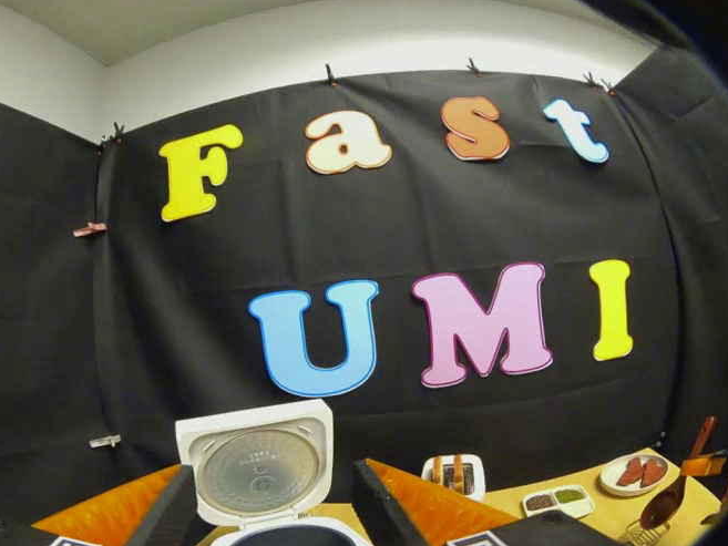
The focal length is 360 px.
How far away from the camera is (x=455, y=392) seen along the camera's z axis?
830mm

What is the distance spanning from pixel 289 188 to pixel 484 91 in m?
0.75

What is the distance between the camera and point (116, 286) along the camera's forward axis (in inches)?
34.27

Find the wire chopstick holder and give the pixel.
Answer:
(642, 534)

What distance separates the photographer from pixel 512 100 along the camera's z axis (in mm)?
968

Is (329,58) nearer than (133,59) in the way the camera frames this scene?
Yes

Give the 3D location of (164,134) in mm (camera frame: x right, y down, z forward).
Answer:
(-630, -559, 981)

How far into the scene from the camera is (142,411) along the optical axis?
804mm

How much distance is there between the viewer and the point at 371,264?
893 mm

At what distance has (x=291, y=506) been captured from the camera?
0.48 meters

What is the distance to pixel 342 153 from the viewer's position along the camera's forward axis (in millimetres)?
952

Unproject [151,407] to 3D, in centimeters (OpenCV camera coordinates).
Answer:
(-59.0, 44.0, 81.1)

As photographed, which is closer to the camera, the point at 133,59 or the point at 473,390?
the point at 473,390

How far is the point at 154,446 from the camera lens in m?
0.79

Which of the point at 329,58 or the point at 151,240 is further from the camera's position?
the point at 329,58

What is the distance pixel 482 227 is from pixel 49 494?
1381mm

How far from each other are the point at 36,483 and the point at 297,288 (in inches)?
36.03

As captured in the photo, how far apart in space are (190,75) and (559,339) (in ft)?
5.28
